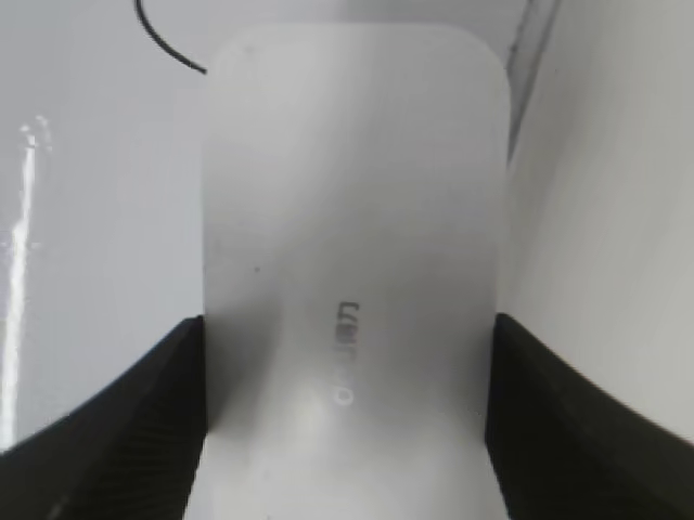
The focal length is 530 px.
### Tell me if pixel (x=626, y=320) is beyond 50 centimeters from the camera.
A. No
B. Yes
A

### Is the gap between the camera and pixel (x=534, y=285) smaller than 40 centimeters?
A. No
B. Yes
B

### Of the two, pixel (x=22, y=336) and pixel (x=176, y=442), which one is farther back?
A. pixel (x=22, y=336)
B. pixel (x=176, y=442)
A

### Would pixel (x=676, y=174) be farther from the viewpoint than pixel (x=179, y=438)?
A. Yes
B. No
A

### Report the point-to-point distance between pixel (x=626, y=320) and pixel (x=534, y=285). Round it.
5 centimeters.

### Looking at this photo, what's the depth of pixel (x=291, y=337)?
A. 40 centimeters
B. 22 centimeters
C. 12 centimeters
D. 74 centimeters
C

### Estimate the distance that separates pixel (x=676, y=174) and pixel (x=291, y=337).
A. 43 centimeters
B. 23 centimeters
B

